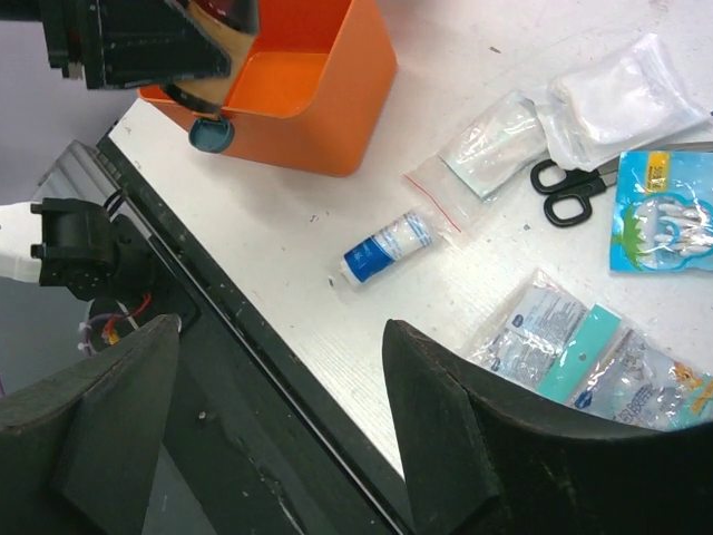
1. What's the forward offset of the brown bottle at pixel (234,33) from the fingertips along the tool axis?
21 cm
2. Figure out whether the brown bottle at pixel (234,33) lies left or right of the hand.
left
